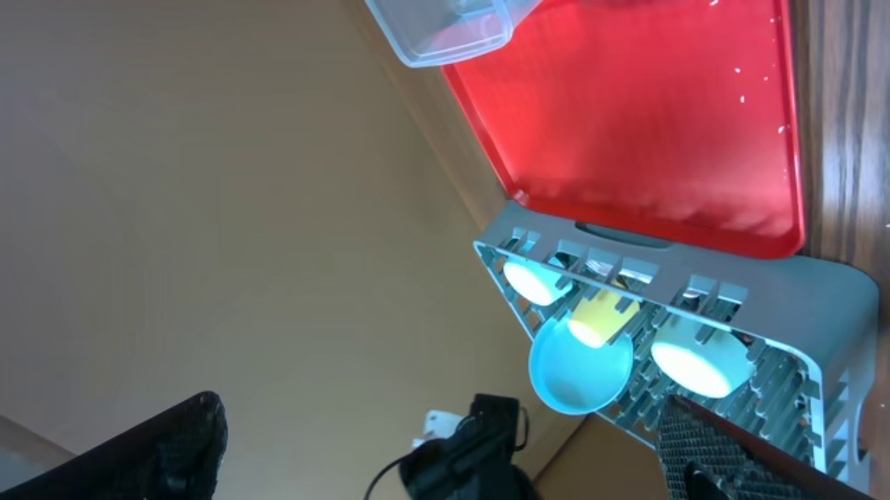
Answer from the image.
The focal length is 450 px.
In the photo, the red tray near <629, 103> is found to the right of the gripper.
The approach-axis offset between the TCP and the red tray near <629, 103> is 0.401 m.
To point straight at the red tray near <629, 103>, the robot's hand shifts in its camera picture up.
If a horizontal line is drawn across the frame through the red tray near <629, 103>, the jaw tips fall below it.
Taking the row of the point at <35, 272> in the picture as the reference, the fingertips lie below it.
